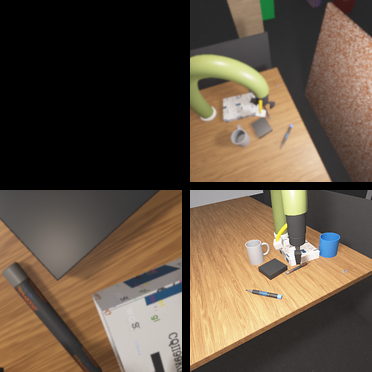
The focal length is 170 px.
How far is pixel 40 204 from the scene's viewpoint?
85 mm

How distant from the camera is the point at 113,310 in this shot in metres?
0.098

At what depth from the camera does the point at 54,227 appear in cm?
8.9

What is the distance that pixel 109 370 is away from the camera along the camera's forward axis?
0.485 feet

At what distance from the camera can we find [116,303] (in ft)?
0.331
